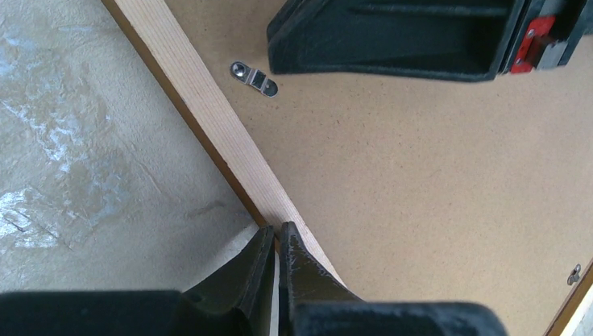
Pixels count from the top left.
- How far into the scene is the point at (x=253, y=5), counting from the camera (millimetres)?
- 149 millimetres.
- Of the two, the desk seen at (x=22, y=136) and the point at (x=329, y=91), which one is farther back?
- The point at (x=329, y=91).
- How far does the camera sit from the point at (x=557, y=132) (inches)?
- 11 inches.
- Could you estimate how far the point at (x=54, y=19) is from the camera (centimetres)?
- 12 centimetres.
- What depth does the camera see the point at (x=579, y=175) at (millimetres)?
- 295 millimetres.
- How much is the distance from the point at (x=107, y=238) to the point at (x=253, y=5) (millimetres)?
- 113 millimetres.
